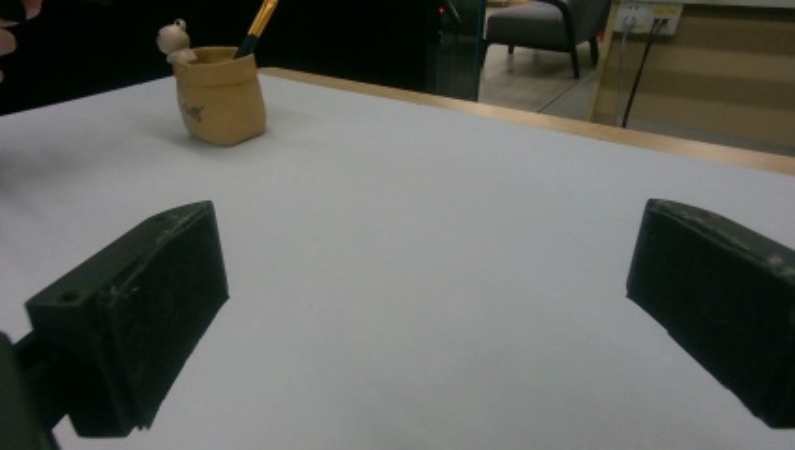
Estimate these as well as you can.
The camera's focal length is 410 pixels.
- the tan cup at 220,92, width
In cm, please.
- Around 7.7 centimetres.
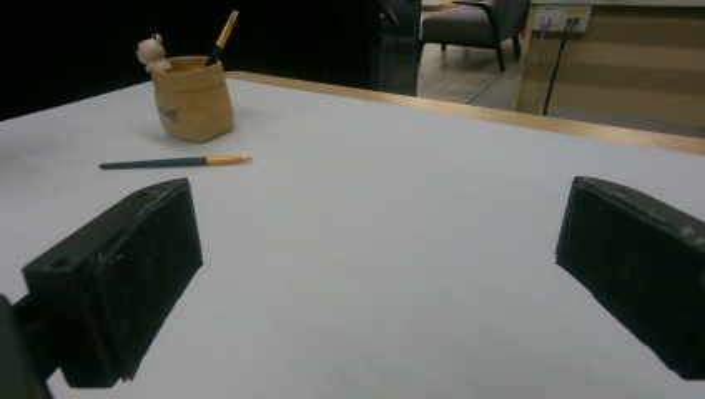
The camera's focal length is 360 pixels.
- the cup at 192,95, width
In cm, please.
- Around 7.9 centimetres.
